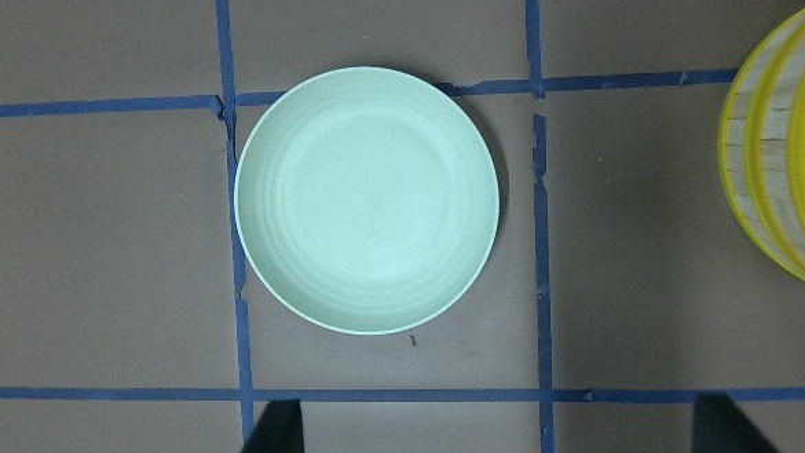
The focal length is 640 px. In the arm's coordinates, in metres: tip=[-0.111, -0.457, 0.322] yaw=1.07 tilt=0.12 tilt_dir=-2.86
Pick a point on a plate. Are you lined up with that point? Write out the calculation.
Plate: at (368, 183)
Where the gripper would land: (502, 248)
Gap right in the picture ≈ -0.104 m
Gap up in the picture ≈ 0.052 m
Picture right, in the arm's axes = (cos(yaw), sin(yaw)) = (cos(1.07), sin(1.07)) = (0.480, 0.877)
Picture up, in the arm's axes = (-sin(yaw), cos(yaw)) = (-0.877, 0.480)
Move = gap right × picture right + gap up × picture up = -0.104 × (0.480, 0.877) + 0.052 × (-0.877, 0.480) = (-0.096, -0.066) m
Goal = tip + move = (-0.111, -0.457) + (-0.096, -0.066) = (-0.207, -0.523) m
Distance to move = √((-0.096)² + (-0.066)²) = 0.116 m
Lined up (within 0.02 m)? 0.116 ≥ 0.02, so no
